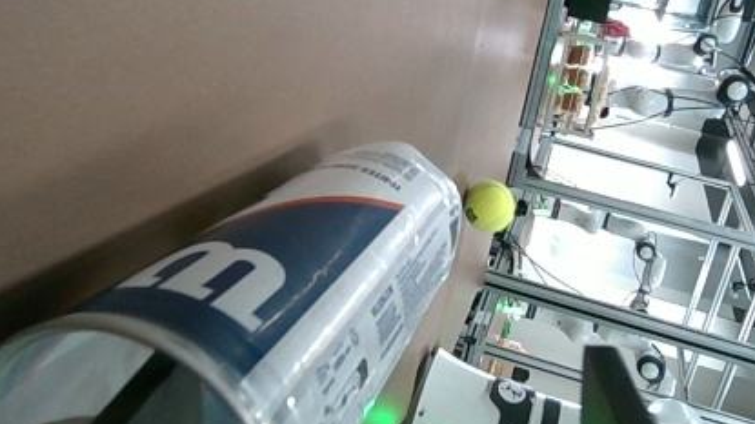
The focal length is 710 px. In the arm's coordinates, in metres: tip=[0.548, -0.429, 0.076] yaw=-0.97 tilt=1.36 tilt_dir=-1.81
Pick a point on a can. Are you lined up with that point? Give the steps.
Can: pixel (268, 315)
Spot straight below the gripper: (329, 369)
Gap right in the picture ≈ 0.002 m
Gap up in the picture ≈ 0.018 m
Picture right, in the arm's axes = (cos(yaw), sin(yaw)) = (cos(-0.97), sin(-0.97)) = (0.565, -0.825)
Picture up, in the arm's axes = (-sin(yaw), cos(yaw)) = (0.825, 0.565)
Move = gap right · picture right + gap up · picture up = 0.002 · (0.565, -0.825) + 0.018 · (0.825, 0.565) = (0.016, 0.009) m
Goal = tip + move = (0.548, -0.429) + (0.016, 0.009) = (0.564, -0.420) m
Length of the move = √(0.016² + 0.009²) = 0.018 m
Lined up (within 0.02 m)? 0.018 < 0.02, so yes
